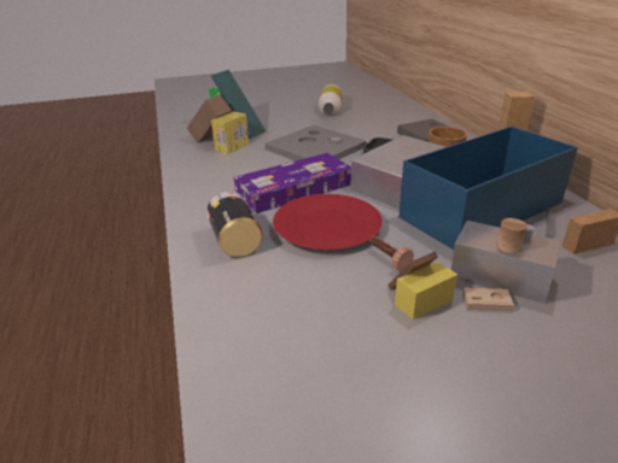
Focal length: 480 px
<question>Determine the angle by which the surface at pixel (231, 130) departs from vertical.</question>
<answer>approx. 1°</answer>
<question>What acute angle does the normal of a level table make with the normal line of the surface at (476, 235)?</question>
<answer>approx. 1°</answer>
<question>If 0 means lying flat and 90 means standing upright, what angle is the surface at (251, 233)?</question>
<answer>approx. 90°</answer>
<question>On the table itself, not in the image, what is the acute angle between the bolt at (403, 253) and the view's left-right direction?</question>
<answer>approx. 55°</answer>
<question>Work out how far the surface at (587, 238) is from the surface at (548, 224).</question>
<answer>approx. 3 in</answer>
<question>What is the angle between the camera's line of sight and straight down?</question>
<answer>approx. 58°</answer>
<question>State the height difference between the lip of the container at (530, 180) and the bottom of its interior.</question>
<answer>approx. 4 in</answer>
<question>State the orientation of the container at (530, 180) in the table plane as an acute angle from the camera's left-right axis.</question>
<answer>approx. 33°</answer>
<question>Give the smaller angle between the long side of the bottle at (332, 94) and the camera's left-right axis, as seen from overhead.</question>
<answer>approx. 84°</answer>
